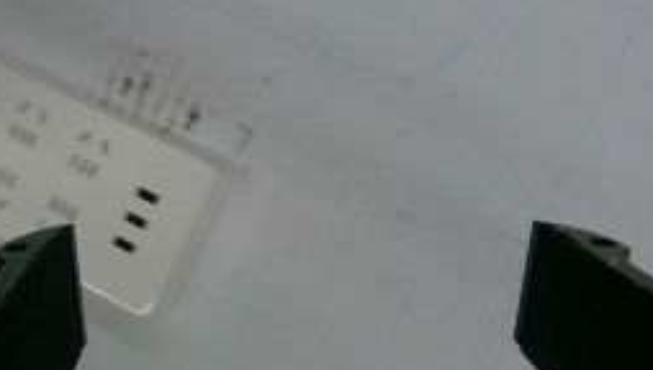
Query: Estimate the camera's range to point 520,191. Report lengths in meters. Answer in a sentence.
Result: Point 520,191 is at a depth of 0.295 m.
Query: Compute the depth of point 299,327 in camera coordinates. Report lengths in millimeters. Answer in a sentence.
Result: The distance from the camera to point 299,327 is 292 mm.
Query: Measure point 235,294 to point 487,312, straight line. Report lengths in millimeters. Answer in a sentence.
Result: distance from point 235,294 to point 487,312 is roughly 128 mm
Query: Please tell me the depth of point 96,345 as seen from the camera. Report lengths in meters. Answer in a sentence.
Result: Seen from the camera, point 96,345 lies at a depth of 0.296 m.
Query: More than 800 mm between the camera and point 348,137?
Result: No.
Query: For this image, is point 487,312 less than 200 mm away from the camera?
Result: No.
